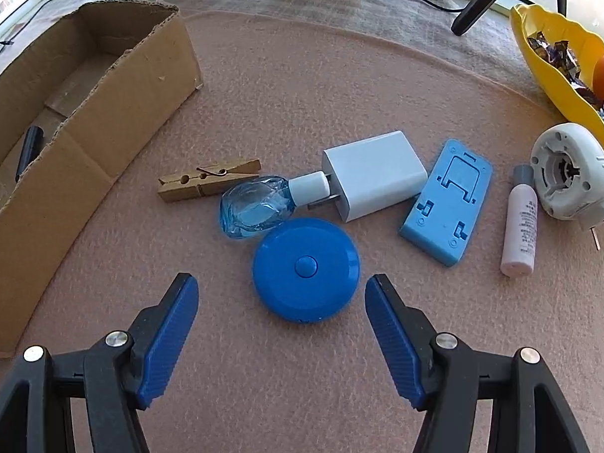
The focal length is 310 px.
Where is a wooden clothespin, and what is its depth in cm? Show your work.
Position in the image: (214, 179)
Edges: (158, 190), (260, 170)
Apparent size = sqrt((260 - 158)^2 + (190 - 170)^2) = 104 px
True size: about 5.9 cm
Depth = focal length * true size / apparent size = 310 * 5.9 / 104 = 17.6 cm
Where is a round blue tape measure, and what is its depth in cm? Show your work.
Position in the image: (305, 271)
Edges: (262, 299), (350, 240)
Apparent size = sqrt((350 - 262)^2 + (299 - 240)^2) = 106 px
True size: about 4.9 cm
Depth = focal length * true size / apparent size = 310 * 4.9 / 106 = 14.3 cm
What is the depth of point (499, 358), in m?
0.07
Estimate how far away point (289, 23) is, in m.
0.24
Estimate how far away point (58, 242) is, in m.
0.15
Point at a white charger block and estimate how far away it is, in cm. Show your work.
Position in the image: (377, 172)
Edges: (363, 139), (387, 206)
Apparent size = sqrt((387 - 363)^2 + (206 - 139)^2) = 71 px
True size: about 3.6 cm
Depth = focal length * true size / apparent size = 310 * 3.6 / 71 = 15.7 cm
